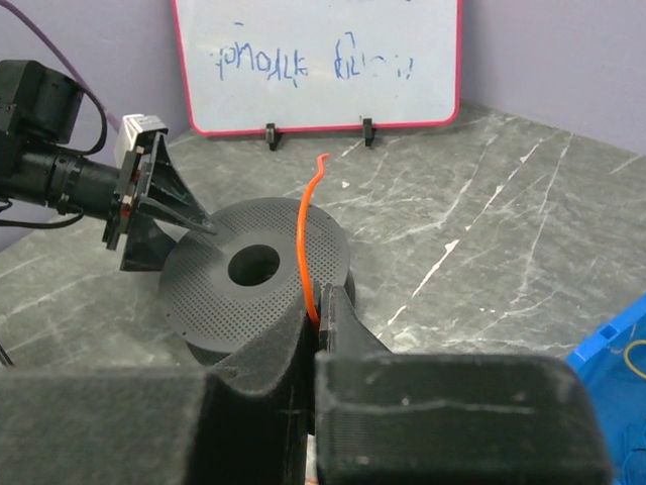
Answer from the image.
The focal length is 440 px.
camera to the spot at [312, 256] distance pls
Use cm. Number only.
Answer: 45.3
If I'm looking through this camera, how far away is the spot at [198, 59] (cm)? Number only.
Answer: 67.9
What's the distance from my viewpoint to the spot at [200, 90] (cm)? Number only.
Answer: 69.5
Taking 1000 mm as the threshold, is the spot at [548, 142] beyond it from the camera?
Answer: No
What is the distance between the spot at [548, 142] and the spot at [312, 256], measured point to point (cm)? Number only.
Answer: 40.6
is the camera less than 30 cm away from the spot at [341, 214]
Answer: No
